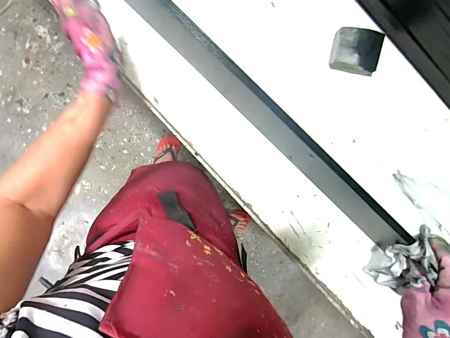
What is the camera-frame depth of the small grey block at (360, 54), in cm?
42.1
